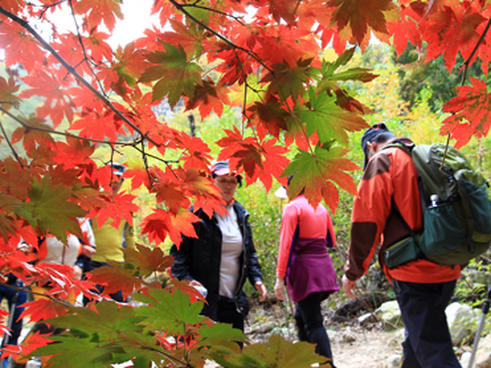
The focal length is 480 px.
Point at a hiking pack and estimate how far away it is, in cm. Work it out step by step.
Position in the image: (445, 209)
Opposite edges: (442, 264), (446, 146)
Apparent size = sqrt((446 - 442)^2 + (264 - 146)^2) = 118 px
Physical size: about 51.9 cm
Distance from the camera = focal length * physical size / apparent size = 480 * 51.9 / 118 = 211.1 cm
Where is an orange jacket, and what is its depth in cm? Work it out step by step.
Position in the image: (387, 227)
Opposite edges: (379, 152), (400, 279)
Apparent size = sqrt((400 - 379)^2 + (279 - 152)^2) = 129 px
Physical size: about 59.3 cm
Distance from the camera = focal length * physical size / apparent size = 480 * 59.3 / 129 = 220.7 cm
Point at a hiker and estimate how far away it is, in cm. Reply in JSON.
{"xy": [219, 260], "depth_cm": 270.8}
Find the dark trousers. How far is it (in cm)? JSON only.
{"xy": [15, 311], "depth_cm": 337.7}
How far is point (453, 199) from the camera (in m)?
2.107
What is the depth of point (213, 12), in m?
1.387
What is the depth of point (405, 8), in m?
1.345
